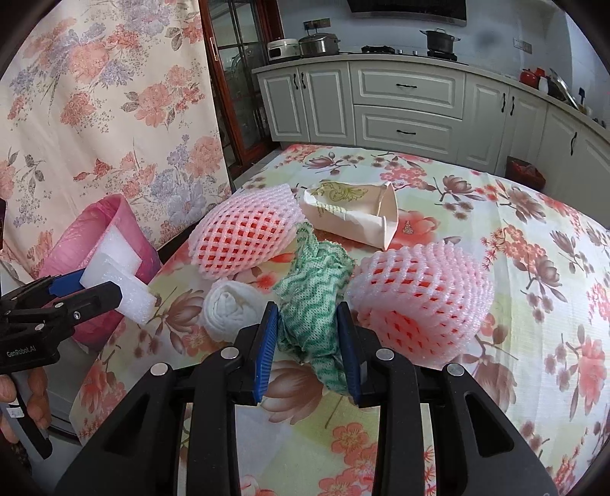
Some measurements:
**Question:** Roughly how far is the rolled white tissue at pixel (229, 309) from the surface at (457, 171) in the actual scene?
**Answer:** 0.368 m.

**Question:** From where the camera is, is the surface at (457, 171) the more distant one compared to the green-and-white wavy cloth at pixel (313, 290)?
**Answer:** Yes.

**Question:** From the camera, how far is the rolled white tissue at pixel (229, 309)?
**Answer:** 0.162 m.

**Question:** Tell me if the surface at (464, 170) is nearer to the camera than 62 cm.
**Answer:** Yes.

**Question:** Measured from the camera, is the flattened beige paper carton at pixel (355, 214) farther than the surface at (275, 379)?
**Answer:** Yes.

